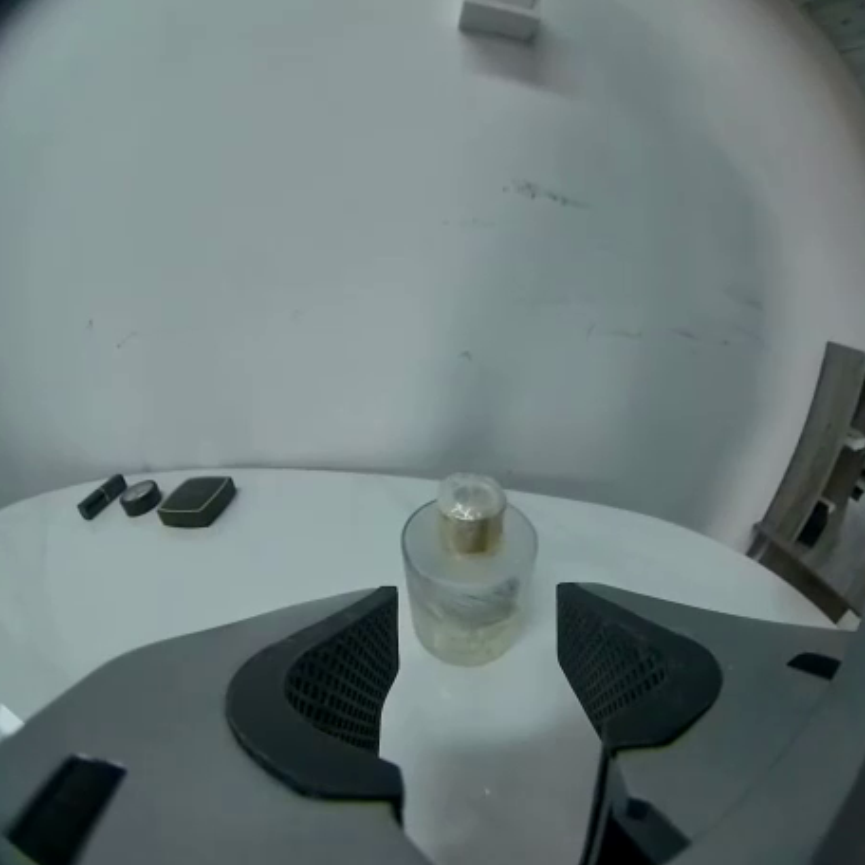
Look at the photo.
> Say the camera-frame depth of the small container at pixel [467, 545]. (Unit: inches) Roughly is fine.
5 in.
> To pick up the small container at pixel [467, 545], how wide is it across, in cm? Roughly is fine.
6 cm.
